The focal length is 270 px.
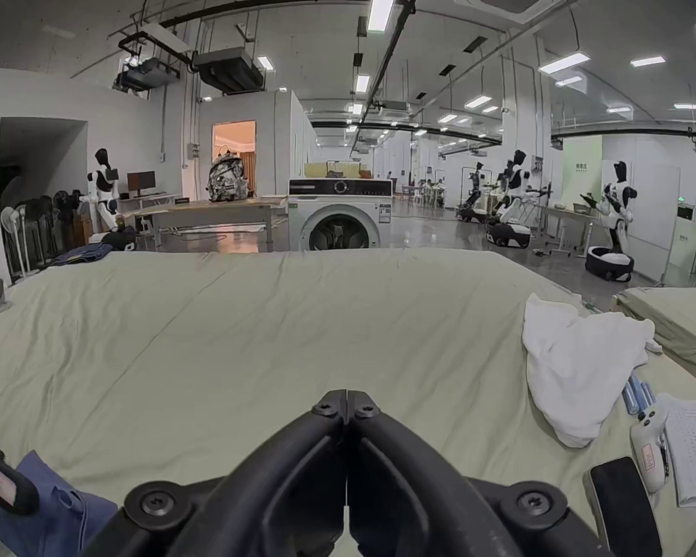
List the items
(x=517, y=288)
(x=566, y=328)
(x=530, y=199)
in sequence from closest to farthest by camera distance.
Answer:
(x=566, y=328) → (x=517, y=288) → (x=530, y=199)

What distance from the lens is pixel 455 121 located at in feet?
22.33

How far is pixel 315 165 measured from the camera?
733.2 centimetres

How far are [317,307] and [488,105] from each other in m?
8.47

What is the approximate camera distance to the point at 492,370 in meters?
0.36

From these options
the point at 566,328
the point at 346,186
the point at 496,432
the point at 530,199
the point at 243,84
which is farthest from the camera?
the point at 243,84

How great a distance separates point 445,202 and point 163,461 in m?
7.74

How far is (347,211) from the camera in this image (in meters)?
1.48

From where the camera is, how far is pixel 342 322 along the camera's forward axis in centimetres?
50.8

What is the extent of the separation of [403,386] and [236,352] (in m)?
0.26

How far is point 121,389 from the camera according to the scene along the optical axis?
28.4 centimetres

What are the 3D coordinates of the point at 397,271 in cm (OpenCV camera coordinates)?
(14.4, -1.9, 77.3)

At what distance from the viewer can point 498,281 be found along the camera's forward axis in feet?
2.33

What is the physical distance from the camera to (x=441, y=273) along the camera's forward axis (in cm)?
77.0

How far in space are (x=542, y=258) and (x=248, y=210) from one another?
12.601ft

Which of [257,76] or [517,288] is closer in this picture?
[517,288]

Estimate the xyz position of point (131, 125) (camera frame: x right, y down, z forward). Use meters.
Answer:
(-4.501, -3.159, 3.840)

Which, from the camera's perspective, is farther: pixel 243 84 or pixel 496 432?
pixel 243 84

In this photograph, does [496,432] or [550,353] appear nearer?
[496,432]

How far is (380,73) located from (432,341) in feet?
23.71

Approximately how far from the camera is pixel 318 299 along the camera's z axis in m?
0.60

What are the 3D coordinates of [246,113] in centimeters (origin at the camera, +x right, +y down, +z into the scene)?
(-240.6, -388.9, 536.2)

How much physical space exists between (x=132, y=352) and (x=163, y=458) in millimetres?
240
